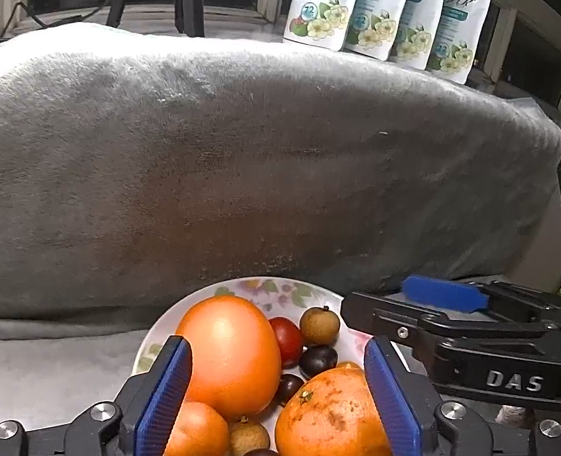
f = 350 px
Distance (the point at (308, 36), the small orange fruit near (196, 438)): 38.5 cm.
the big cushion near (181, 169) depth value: 18.4 cm.
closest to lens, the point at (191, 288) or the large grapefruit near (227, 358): The large grapefruit near (227, 358).
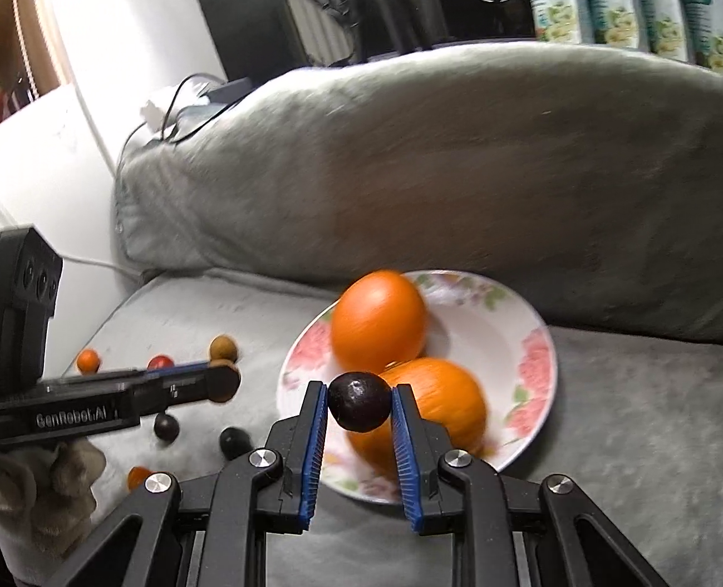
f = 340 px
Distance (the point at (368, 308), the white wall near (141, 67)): 61.3 cm.
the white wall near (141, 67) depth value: 41.8 cm.
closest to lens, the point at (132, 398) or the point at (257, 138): The point at (132, 398).
